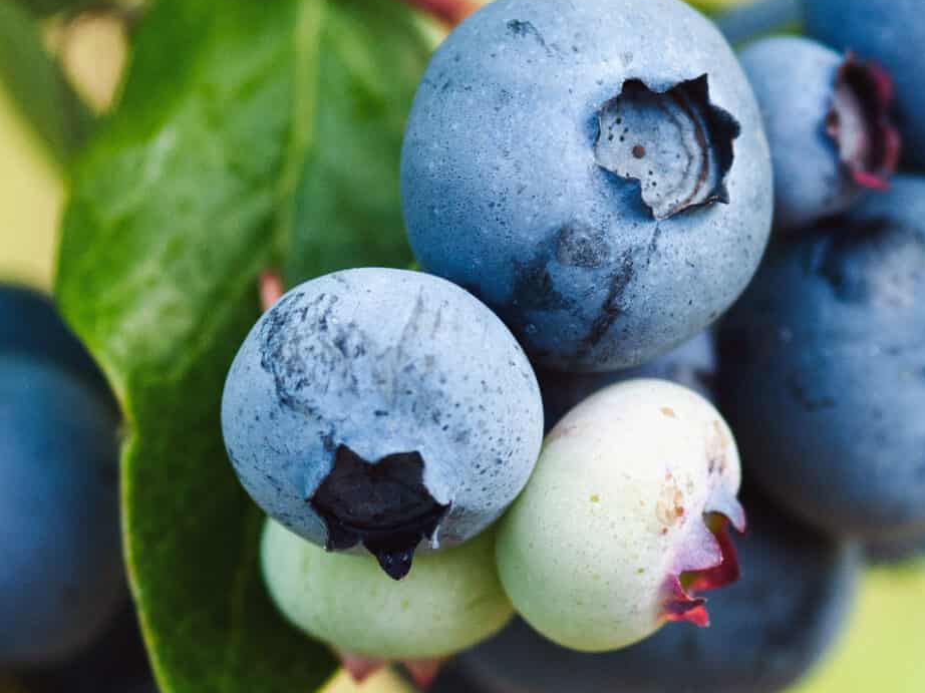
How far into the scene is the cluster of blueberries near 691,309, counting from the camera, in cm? 10.7 cm
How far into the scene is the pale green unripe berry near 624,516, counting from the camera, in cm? 10.3 cm
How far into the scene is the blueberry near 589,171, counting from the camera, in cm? 10.4 cm
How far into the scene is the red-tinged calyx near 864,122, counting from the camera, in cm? 11.7 cm
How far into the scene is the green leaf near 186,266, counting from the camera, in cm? 12.1 cm
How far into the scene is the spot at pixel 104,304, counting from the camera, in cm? 11.9 cm
